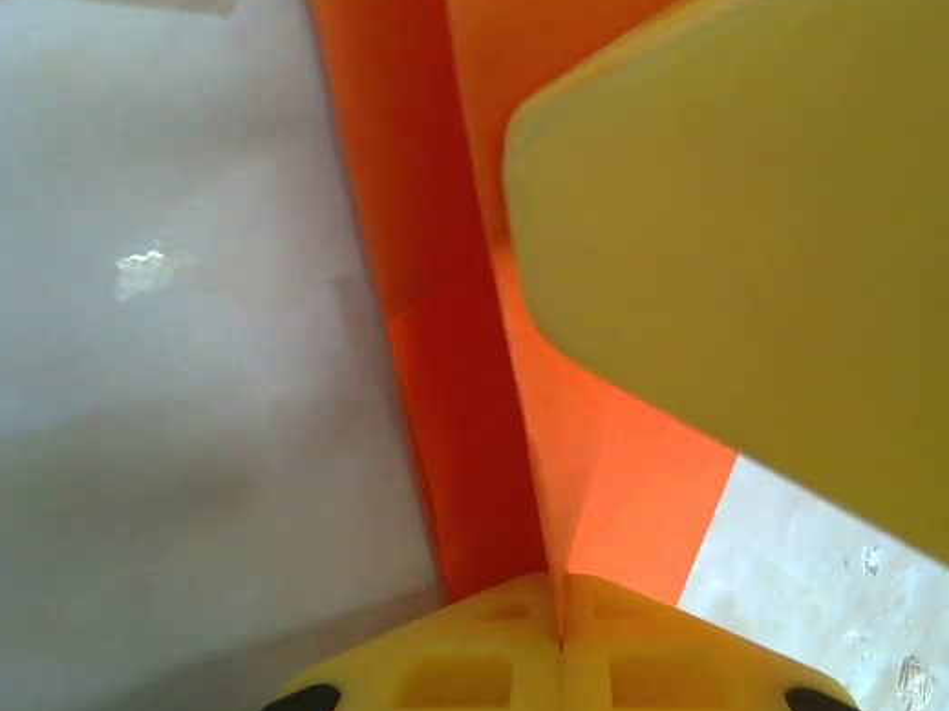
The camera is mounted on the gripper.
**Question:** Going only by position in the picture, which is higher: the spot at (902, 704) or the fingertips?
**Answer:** the fingertips

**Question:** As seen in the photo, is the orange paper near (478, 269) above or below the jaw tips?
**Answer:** above

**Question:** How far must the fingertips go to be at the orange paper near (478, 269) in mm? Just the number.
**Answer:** 45

